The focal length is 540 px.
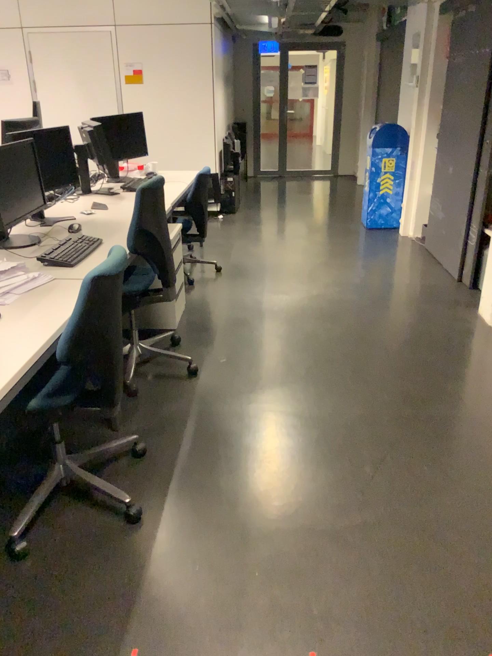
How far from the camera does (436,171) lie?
475cm

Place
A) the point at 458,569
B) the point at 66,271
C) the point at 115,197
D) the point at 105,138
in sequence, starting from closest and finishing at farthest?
the point at 458,569, the point at 66,271, the point at 115,197, the point at 105,138

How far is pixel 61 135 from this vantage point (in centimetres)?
321

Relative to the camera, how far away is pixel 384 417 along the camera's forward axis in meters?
2.61

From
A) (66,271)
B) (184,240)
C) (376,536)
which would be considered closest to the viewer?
(376,536)

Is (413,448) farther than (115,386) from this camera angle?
Yes

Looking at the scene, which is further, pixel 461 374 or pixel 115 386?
pixel 461 374

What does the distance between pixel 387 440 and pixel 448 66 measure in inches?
133

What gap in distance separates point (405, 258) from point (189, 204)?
202 cm

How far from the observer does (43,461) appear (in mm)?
2242

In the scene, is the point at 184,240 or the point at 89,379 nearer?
the point at 89,379

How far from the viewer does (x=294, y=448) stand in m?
2.40

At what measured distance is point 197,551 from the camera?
1.87 m

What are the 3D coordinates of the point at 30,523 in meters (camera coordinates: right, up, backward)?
(-0.77, -0.70, -1.96)

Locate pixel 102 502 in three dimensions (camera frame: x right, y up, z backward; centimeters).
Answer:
(-54, -65, -205)

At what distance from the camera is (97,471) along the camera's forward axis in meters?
2.26

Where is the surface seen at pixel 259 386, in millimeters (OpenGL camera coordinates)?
(69, -313, -2890)

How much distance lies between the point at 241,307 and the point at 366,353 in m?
1.05

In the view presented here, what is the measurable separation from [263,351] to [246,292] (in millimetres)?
1020

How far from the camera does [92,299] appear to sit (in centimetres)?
173

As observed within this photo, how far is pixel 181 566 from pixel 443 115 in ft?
13.6

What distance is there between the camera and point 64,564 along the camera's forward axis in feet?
6.00

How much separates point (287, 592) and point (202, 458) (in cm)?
76
